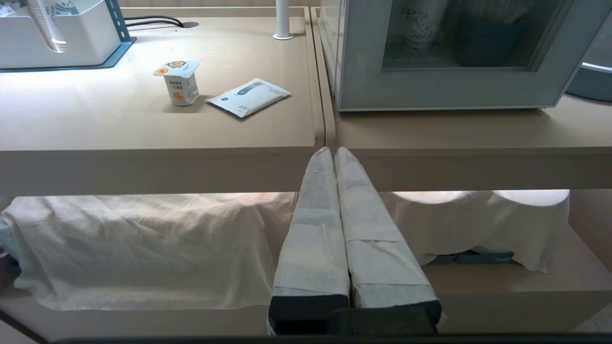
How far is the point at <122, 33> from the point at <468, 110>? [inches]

~31.8 inches

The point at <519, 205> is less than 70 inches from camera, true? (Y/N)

Y

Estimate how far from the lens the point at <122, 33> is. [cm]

~76.3 centimetres

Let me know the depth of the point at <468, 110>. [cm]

~54.4 centimetres

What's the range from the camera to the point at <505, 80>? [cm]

~49.7 centimetres

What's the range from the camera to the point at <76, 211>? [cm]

~78.2 centimetres

